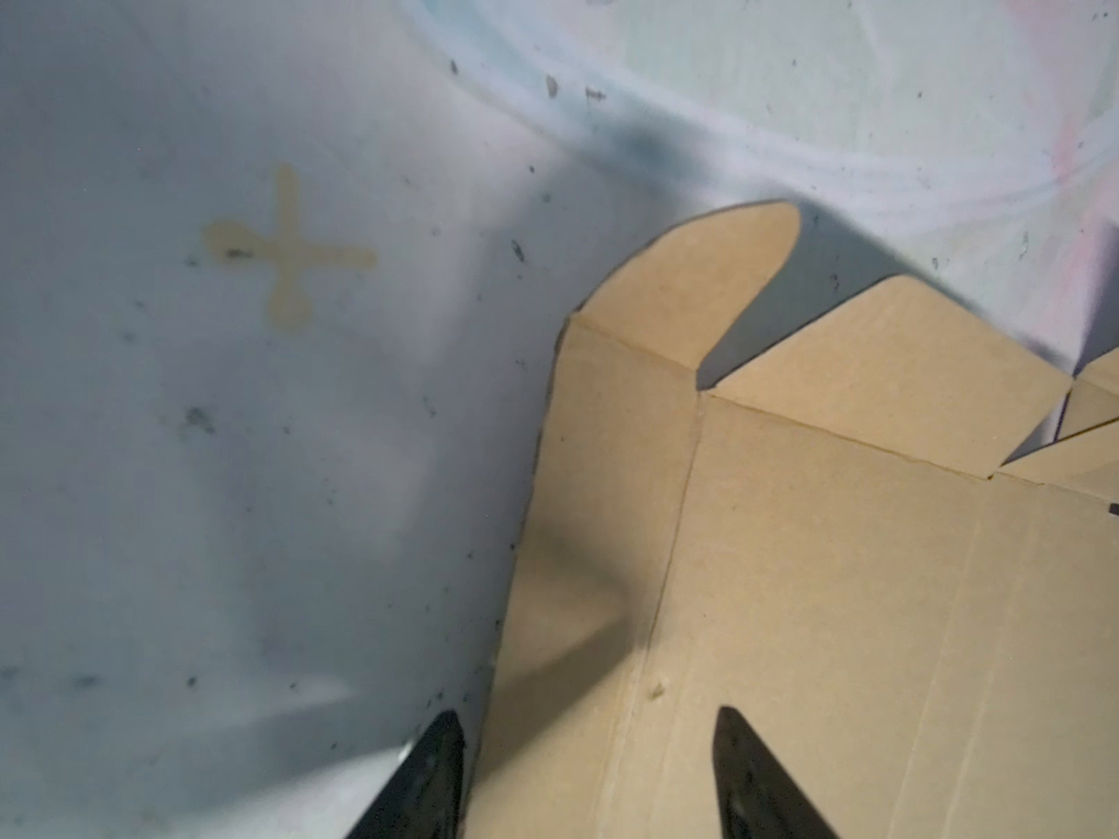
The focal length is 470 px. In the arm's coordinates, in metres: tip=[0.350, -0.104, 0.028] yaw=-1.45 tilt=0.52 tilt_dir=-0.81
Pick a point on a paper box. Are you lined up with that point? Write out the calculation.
Paper box: pixel (838, 582)
Where the gripper would land: (559, 697)
Offset right in the picture: about 0.086 m
Offset up in the picture: about 0.010 m
Picture right, in the arm's axes = (cos(yaw), sin(yaw)) = (cos(-1.45), sin(-1.45)) = (0.121, -0.993)
Picture up, in the arm's axes = (-sin(yaw), cos(yaw)) = (0.993, 0.121)
Move = offset right * picture right + offset up * picture up = 0.086 * (0.121, -0.993) + 0.010 * (0.993, 0.121) = (0.020, -0.084) m
Goal = tip + move = (0.350, -0.104) + (0.020, -0.084) = (0.370, -0.188) m
Length of the move = sqrt(0.020^2 + (-0.084)^2) = 0.086 m
Lined up (within 0.02 m)? 0.086 >= 0.02, so no
